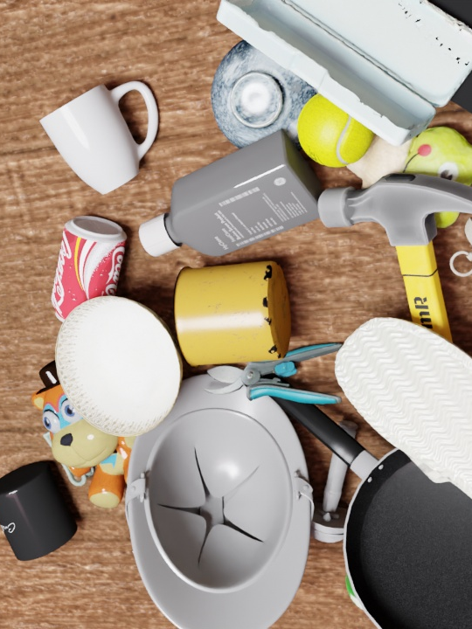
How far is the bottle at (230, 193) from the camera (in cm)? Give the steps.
Endpoints: (144, 248), (312, 168)
Physical span ≈ 17.6 cm
Span in pixels = sqrt((312 - 144)^2 + (248 - 168)^2) = 186 px
Focal length ≈ 800 px
Depth = focal length * physical span / span in pixels = 800 * 17.6 / 186 = 75.7 cm
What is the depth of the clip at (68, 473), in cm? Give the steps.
Endpoints: (42, 435), (90, 476)
Physical span ≈ 7.4 cm
Span in pixels = sqrt((90 - 42)^2 + (476 - 435)^2) = 63 px
Depth = focal length * physical span / span in pixels = 800 * 7.4 / 63 = 94.0 cm
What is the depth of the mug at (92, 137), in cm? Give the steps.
Endpoints: (60, 155), (155, 98)
Physical span ≈ 10.8 cm
Span in pixels = sqrt((155 - 60)^2 + (155 - 98)^2) = 111 px
Depth = focal length * physical span / span in pixels = 800 * 10.8 / 111 = 77.8 cm
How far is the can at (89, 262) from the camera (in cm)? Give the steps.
Endpoints: (81, 216), (62, 321)
Physical span ≈ 11.1 cm
Span in pixels = sqrt((81 - 62)^2 + (321 - 216)^2) = 107 px
Depth = focal length * physical span / span in pixels = 800 * 11.1 / 107 = 83.0 cm
